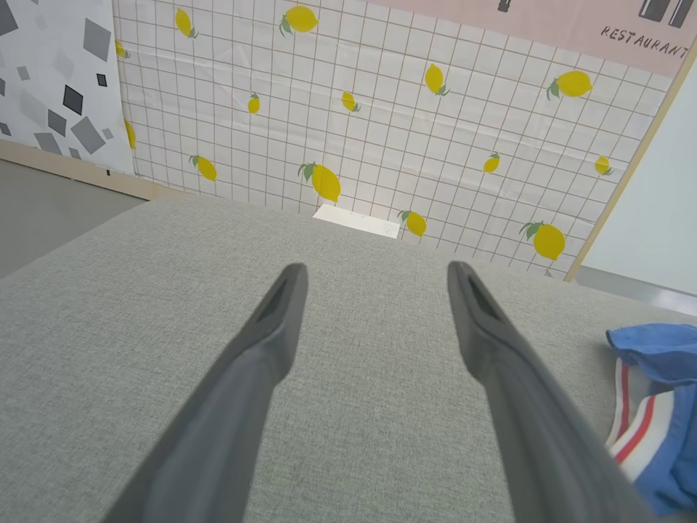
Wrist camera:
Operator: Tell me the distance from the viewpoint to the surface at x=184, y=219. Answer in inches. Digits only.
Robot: 15.4
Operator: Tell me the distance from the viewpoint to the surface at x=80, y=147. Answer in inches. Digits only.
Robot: 41.0
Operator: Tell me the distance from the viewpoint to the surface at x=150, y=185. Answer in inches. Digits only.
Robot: 41.7
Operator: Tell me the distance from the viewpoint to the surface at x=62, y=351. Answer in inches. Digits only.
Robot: 9.0
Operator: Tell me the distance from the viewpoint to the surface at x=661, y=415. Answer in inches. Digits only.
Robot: 7.9
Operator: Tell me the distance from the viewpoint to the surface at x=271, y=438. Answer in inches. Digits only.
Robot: 7.7
